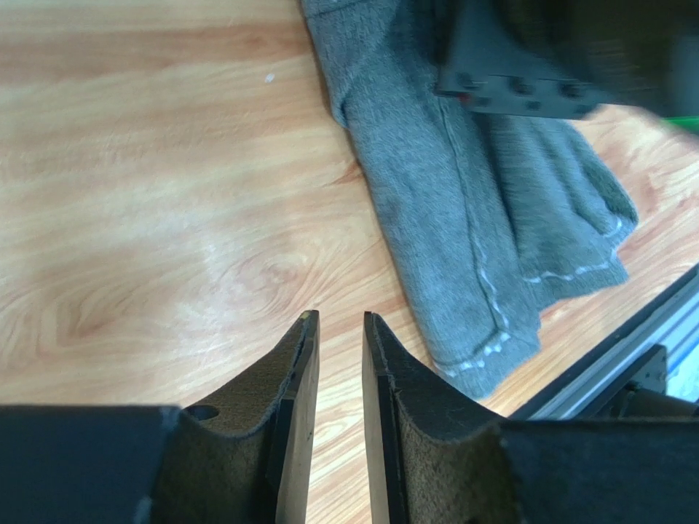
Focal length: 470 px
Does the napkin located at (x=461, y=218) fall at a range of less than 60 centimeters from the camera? yep
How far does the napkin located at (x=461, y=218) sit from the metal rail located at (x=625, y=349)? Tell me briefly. My estimate is 29.5 centimeters.
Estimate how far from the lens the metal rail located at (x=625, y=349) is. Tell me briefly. The depth is 46.1 centimeters.
